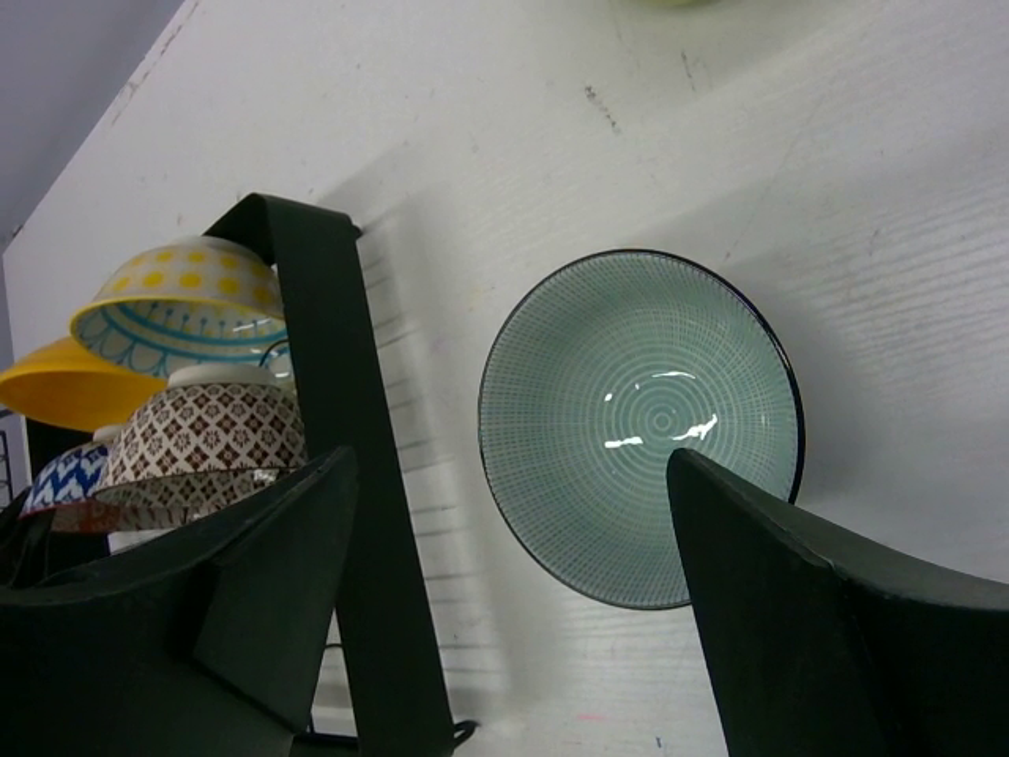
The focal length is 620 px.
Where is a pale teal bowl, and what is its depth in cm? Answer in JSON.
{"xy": [639, 426], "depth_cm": 24.5}
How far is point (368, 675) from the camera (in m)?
0.261
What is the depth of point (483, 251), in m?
0.300
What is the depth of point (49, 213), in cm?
68.2
